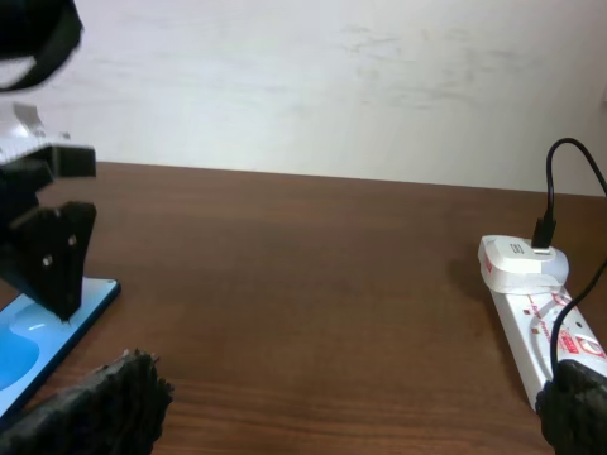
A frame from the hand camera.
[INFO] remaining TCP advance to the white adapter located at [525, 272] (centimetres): 23.0
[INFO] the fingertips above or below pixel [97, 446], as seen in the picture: above
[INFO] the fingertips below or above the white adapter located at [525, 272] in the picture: below
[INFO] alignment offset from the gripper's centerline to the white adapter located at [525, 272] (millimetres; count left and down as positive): [-142, 109]
